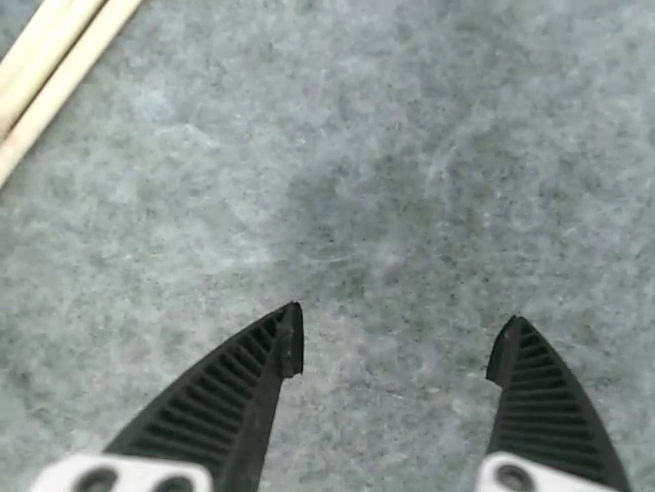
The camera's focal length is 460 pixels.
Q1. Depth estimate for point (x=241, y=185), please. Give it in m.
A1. 0.133 m

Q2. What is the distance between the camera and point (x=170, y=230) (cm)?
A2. 13.5 cm

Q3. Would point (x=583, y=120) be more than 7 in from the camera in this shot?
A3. nope

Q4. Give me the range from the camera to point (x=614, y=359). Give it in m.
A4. 0.132 m

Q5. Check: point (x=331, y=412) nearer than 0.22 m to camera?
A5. yep

